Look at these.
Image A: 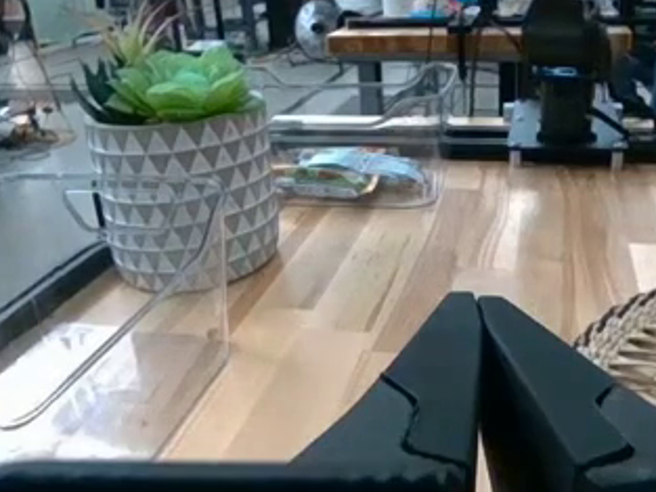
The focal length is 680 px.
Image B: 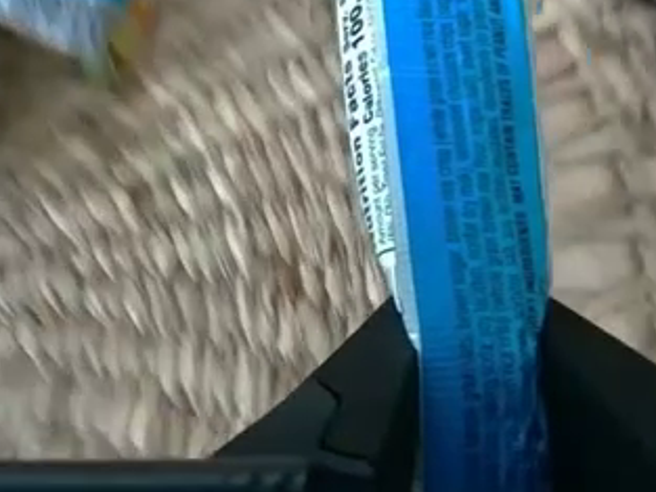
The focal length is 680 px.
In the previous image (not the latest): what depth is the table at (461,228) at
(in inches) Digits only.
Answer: 23.0
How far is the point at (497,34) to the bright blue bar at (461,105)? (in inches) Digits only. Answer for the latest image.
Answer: 0.5
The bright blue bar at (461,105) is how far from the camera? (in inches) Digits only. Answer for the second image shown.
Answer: 3.7
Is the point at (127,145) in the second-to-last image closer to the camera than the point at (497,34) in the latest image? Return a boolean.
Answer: False
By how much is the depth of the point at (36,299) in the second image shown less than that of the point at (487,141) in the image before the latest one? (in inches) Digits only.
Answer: 24.1
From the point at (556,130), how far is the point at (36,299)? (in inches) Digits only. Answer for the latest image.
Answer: 4.5
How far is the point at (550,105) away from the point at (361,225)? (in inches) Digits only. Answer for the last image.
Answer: 2.0
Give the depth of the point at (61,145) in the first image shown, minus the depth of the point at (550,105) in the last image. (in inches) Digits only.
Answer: 167.7
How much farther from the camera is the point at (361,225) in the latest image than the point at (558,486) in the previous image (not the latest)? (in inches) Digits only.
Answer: 3.2
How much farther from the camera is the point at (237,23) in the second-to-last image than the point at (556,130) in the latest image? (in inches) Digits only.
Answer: 205.9
